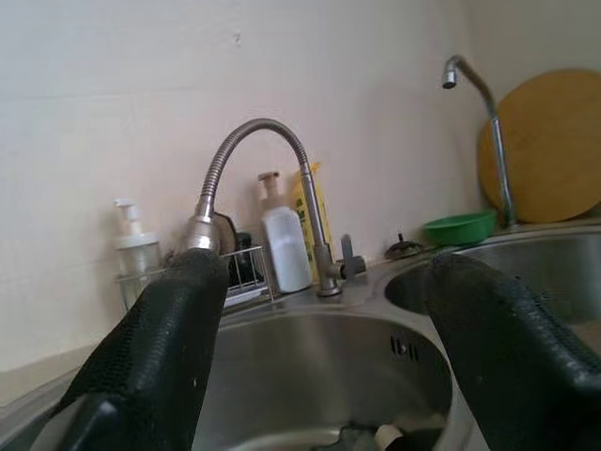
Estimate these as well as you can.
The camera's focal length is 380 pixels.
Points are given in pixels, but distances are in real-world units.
Prompt: Give an estimate of the distance between the spot at pixel (284,209) and the spot at pixel (307,284). Answer in a sentence.
Response: The spot at pixel (284,209) and the spot at pixel (307,284) sit about 4.8 inches from each other.

Prompt: What depth would a depth sensor at the camera report for the spot at pixel (325,316)? Answer in a sentence.
Response: The range from the camera to the spot at pixel (325,316) is 19.4 inches.

Prompt: Camera-to-spot at pixel (560,119) range? Answer in a sentence.
Response: The spot at pixel (560,119) is at a depth of 30.0 inches.

Prompt: How far from the spot at pixel (153,129) is the spot at pixel (86,25)? Answer in a sentence.
Response: In the real scene, the spot at pixel (86,25) and the spot at pixel (153,129) are separated by 6.5 inches, point to point.

Prompt: How far away from the viewer does the spot at pixel (86,25) sit? Answer in a sentence.
Response: Along the camera's viewing axis, the spot at pixel (86,25) is 21.3 inches out.

Prompt: If I'm looking through this camera, how far away is the spot at pixel (307,284)? Answer in a sentence.
Response: The estimated depth of the spot at pixel (307,284) from the camera is 23.5 inches.

